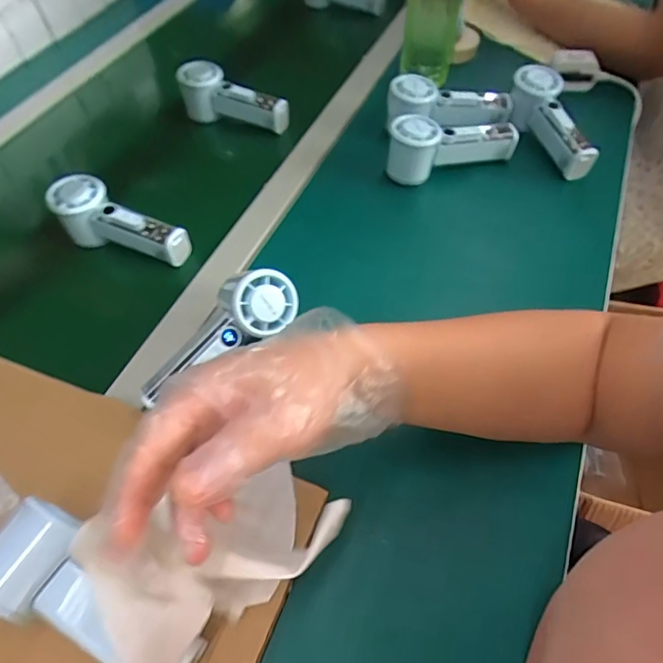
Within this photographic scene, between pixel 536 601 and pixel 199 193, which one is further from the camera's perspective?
pixel 199 193

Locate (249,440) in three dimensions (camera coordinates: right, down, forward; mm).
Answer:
(-36, 48, 212)

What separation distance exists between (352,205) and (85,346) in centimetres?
36.7

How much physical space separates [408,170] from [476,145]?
0.085m

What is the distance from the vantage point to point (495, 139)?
0.552 metres

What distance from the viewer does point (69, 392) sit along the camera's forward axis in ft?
1.331

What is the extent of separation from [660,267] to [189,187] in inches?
45.39

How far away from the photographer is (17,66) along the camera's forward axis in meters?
0.795

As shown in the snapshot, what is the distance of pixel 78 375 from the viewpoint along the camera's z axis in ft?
1.911

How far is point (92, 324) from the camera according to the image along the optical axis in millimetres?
566

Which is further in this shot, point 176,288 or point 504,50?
point 504,50

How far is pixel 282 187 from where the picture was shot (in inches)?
22.65

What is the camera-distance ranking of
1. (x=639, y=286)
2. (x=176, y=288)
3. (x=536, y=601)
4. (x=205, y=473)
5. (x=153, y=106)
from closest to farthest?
(x=205, y=473) → (x=536, y=601) → (x=176, y=288) → (x=639, y=286) → (x=153, y=106)

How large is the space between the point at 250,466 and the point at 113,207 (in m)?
0.398

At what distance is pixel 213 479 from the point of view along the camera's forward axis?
0.204 meters

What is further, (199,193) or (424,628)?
(199,193)

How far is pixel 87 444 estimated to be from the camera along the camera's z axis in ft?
1.205

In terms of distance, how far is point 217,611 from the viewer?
1.004ft

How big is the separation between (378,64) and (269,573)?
69.6 cm

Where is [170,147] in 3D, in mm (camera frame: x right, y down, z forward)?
(-420, -481, 1258)

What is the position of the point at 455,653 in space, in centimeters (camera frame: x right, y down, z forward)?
(8.9, 23.0, 34.4)

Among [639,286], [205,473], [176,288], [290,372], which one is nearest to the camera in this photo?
[205,473]

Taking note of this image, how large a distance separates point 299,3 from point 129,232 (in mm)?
688
